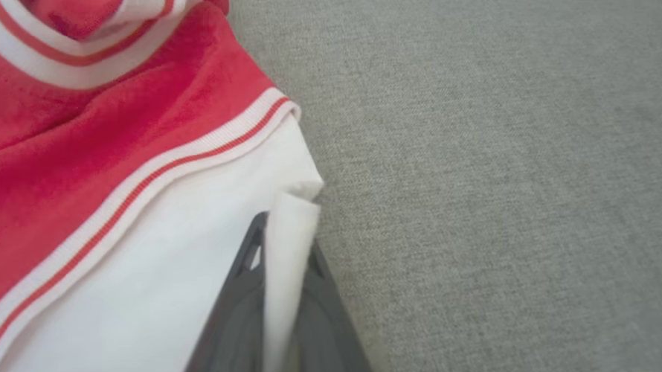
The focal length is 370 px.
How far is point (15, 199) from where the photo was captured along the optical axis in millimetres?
97

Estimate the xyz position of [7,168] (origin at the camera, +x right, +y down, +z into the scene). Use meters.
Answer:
(-0.094, -0.005, 0.095)

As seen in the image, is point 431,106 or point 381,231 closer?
point 381,231

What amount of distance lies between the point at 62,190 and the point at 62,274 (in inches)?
1.08

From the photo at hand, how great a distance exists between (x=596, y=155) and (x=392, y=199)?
7.7 centimetres

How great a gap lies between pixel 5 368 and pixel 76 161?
0.059 meters

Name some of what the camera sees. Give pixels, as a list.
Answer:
- white sleeve (152,304)

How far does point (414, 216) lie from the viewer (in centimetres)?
11.6

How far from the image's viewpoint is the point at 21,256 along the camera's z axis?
0.091 metres

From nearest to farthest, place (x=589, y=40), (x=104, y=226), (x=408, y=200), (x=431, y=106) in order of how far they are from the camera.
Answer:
(x=104, y=226) → (x=408, y=200) → (x=431, y=106) → (x=589, y=40)

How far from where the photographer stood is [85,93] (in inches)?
4.14

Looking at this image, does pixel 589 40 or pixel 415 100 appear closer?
pixel 415 100

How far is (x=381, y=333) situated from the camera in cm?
9.7

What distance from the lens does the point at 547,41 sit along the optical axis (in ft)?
0.558

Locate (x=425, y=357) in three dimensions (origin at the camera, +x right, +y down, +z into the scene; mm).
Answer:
(24, 44, 96)

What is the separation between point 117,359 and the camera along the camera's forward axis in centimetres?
8.4

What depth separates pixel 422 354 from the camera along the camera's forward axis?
96mm

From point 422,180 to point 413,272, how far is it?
3.2 centimetres
